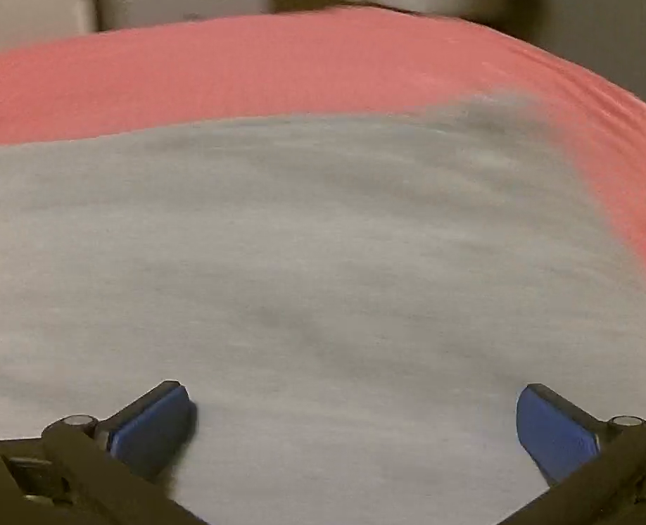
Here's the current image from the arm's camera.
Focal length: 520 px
estimated depth of the surface at 282,239: 20cm.
measured distance the surface at 243,5 to the surface at 282,239: 135cm.
proximity winner the surface at 27,67 vs the surface at 492,10: The surface at 27,67.
